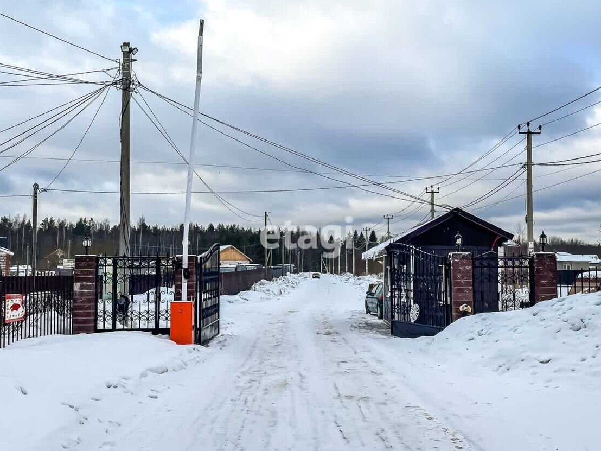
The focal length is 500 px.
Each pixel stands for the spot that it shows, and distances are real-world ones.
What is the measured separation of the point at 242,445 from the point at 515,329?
676cm

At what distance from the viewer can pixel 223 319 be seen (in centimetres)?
1946

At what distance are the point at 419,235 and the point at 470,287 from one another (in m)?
5.82

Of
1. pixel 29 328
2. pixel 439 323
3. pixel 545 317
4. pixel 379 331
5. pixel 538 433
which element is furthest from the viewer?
pixel 379 331

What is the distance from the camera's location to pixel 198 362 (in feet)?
34.1

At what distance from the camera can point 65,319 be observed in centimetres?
1261

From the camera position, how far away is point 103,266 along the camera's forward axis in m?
12.0

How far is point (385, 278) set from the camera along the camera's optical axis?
70.2 ft

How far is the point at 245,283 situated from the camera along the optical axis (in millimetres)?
38630

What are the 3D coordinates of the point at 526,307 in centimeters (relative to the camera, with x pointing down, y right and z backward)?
(213, 590, -1302)

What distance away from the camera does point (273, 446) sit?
5.28 metres

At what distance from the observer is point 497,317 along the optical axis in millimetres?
11158

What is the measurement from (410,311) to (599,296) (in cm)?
601

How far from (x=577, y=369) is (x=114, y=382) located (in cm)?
697

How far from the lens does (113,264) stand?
12.0 metres

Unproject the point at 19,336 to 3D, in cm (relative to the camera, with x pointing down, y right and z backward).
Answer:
(247, -628, -1132)

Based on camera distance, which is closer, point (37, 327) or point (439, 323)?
point (37, 327)

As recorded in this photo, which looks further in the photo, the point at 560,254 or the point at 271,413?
the point at 560,254

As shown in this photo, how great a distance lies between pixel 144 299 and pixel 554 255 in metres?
13.9

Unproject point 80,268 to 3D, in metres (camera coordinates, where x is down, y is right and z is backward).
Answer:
(1.01, -5.21, -11.95)

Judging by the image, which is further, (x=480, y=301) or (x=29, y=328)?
(x=480, y=301)

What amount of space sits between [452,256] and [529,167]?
557 inches

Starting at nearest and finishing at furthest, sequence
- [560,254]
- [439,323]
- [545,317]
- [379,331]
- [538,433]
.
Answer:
[538,433] < [545,317] < [439,323] < [379,331] < [560,254]
